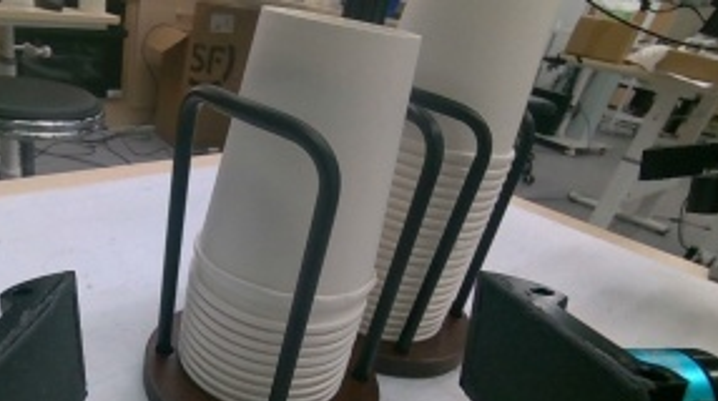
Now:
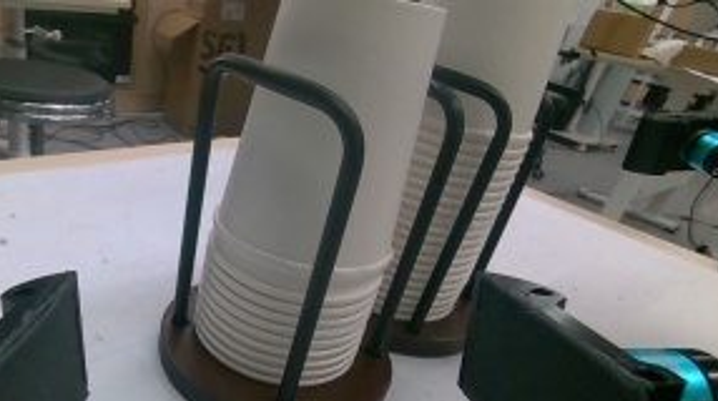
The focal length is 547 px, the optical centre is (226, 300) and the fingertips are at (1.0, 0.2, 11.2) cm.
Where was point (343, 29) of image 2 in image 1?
[317, 60]
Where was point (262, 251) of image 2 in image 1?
[243, 281]
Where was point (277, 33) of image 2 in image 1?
[251, 64]
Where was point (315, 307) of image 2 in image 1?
[297, 333]
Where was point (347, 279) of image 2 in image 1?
[329, 306]
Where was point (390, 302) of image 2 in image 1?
[376, 323]
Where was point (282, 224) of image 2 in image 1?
[261, 253]
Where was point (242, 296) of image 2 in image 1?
[223, 325]
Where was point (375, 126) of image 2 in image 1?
[352, 153]
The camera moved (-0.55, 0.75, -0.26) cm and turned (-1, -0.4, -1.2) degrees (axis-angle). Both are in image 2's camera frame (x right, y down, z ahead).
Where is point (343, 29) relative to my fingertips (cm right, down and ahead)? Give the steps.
In image 1: (317, 60)
Lens distortion: small
Corrected for the turn = (317, 60) rotated by (1, 0.4, 1.2) degrees = (327, 50)
Parallax in y = 50 - 29 = 21 px
Pixels from centre = 50 - 300 = -250 px
Depth = (focal length · move down - pixels from centre · move ahead) / parallax = (547 · 0.75 - (-250) · (-0.26)) / 21 = (410.25 - 65) / 21 = 345.25 / 21 = 16.4 cm
Right of the camera = (x - centre x) · depth / focal length = (343 - 226) · 16.4 / 547 = 3.5 cm
Down from the camera = (y - centre y) · depth / focal length = (29 - 300) · 16.4 / 547 = -8.1 cm
From the fingertips = (right, down, depth) - fingertips = (3.5, -8.1, 16.4) - (1.0, 0.2, 11.2) = (2.5, -8.3, 5.2) cm
Between the fingers? no
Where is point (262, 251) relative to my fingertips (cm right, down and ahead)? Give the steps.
In image 1: (243, 281)
Lens distortion: small
Corrected for the turn = (243, 281) rotated by (1, 0.4, 1.2) degrees = (247, 272)
Parallax in y = 272 - 251 = 21 px
Pixels from centre = 272 - 300 = -28 px
Depth = (focal length · move down - pixels from centre · move ahead) / parallax = (547 · 0.75 - (-28) · (-0.26)) / 21 = (410.25 - 7.28) / 21 = 402.97 / 21 = 19.2 cm
Right of the camera = (x - centre x) · depth / focal length = (262 - 226) · 19.2 / 547 = 1.3 cm
Down from the camera = (y - centre y) · depth / focal length = (251 - 300) · 19.2 / 547 = -1.7 cm
From the fingertips = (right, down, depth) - fingertips = (1.3, -1.7, 19.2) - (1.0, 0.2, 11.2) = (0.3, -1.9, 8.0) cm
Between the fingers? no
